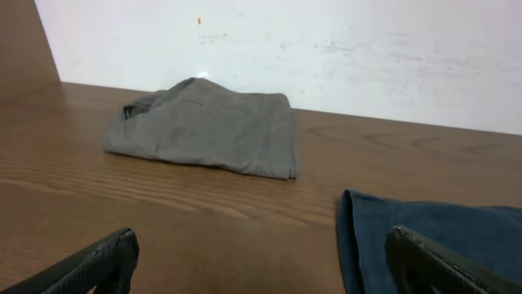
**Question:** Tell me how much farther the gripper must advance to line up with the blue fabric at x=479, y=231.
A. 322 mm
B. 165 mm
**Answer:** B

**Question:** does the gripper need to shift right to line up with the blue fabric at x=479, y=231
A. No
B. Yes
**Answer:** B

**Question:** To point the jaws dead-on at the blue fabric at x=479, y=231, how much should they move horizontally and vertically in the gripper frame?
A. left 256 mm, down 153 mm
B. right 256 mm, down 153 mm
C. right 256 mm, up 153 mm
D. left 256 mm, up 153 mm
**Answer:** B

